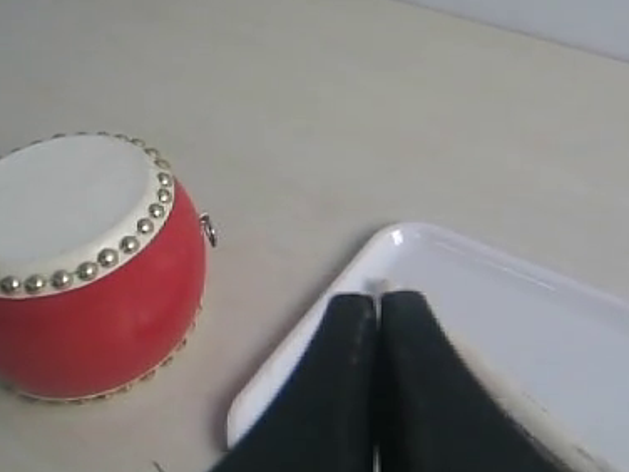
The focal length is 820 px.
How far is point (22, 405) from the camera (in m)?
0.46
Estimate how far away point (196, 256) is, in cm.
46.4
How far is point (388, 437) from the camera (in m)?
0.10
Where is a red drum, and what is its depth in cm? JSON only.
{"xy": [69, 248], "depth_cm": 40.7}
